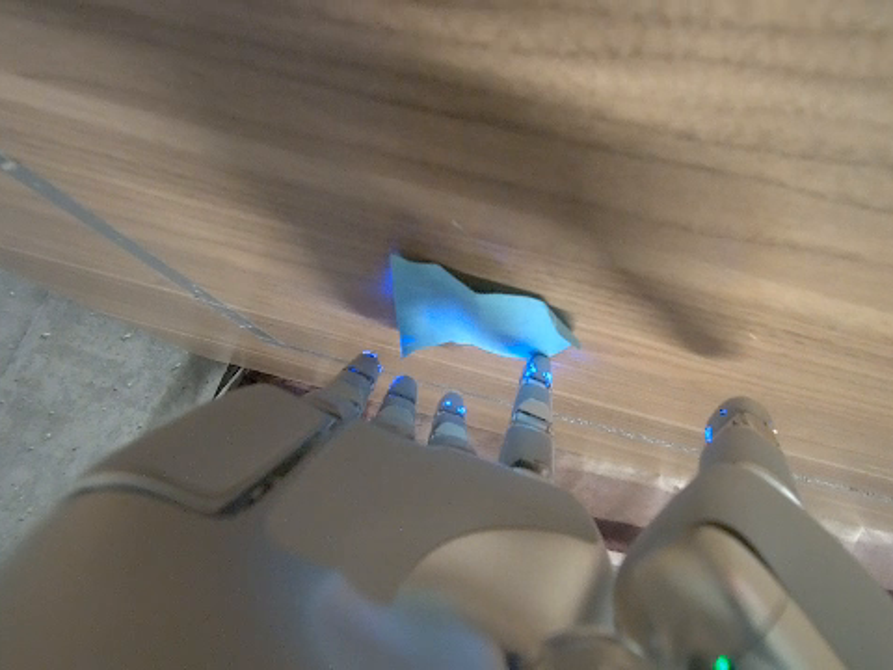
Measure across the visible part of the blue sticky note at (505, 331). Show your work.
Physical span ~ 7.3 cm
Edges: (390, 300), (568, 348)
Span in pixels = sqrt((568 - 390)**2 + (348 - 300)**2) = 184 px
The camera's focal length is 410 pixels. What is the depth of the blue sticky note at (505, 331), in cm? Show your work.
Distance from the camera = focal length * physical span / span in pixels = 410 * 7.3 / 184 = 16.3 cm
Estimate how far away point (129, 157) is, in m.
0.125
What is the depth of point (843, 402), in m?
0.171
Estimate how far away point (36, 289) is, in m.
0.386
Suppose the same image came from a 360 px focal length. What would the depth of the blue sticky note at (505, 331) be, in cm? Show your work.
Distance from the camera = focal length * physical span / span in pixels = 360 * 7.3 / 184 = 14.3 cm
